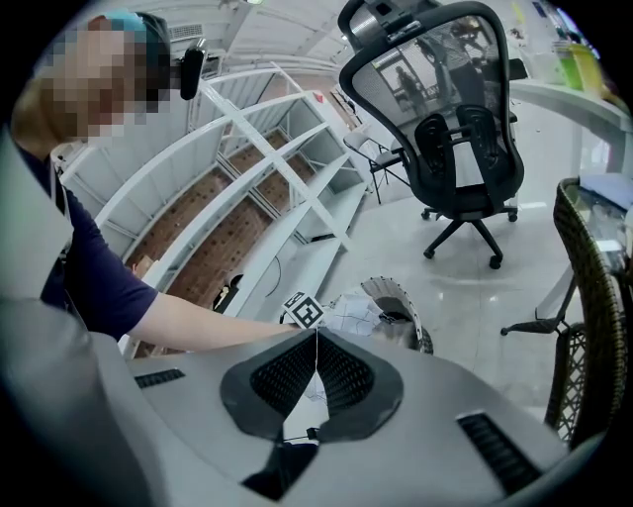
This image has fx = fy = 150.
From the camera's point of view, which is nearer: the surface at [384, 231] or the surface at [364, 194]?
Comparing how far the surface at [384, 231] and the surface at [364, 194] are from the camera, the nearer is the surface at [384, 231].
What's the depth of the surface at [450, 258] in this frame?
The camera sees the surface at [450, 258] at a depth of 688 mm.
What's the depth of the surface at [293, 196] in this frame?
The distance between the camera and the surface at [293, 196] comes out to 1154 mm.
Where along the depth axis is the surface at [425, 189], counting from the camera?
Measured from the camera, the surface at [425, 189] is 523 mm away.
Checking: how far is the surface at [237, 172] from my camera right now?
From the viewpoint of this photo, the surface at [237, 172] is 1239 mm away.
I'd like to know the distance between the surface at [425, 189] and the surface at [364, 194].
The real-world distance between the surface at [425, 189] and the surface at [364, 194] is approximately 1432 mm.
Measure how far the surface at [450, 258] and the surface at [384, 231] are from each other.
The direct distance between the surface at [450, 258] and the surface at [384, 231] works out to 594 mm.
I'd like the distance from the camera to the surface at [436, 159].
From the lens, the surface at [436, 159] is about 423 mm away.
